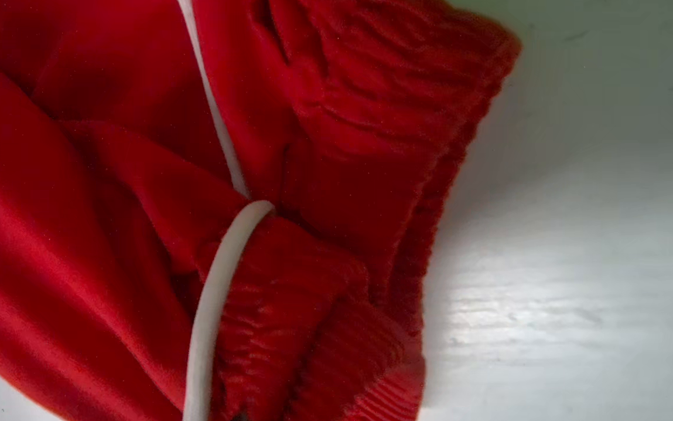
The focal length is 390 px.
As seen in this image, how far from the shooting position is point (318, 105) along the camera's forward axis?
0.387ft

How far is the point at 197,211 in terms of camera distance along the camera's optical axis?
0.428 ft

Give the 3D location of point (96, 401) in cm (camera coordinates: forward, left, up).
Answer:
(13.0, 8.7, -6.5)

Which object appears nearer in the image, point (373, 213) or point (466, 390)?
point (373, 213)

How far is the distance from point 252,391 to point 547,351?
0.097 meters

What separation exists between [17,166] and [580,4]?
18.4 cm

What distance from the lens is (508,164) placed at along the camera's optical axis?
0.124m

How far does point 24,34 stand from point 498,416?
0.256 metres

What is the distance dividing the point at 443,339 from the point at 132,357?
0.361ft

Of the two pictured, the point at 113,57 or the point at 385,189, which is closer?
the point at 385,189

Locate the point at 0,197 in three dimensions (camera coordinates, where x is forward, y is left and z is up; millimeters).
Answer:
(127, 125, 4)

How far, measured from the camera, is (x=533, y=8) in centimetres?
11.1

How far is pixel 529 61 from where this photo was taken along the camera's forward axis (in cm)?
11.4

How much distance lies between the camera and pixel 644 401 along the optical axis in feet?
0.426

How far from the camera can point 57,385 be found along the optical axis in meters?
0.131

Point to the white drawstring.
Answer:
[208,325]

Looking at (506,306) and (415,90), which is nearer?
(415,90)

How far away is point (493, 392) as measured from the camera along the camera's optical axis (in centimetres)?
14.7
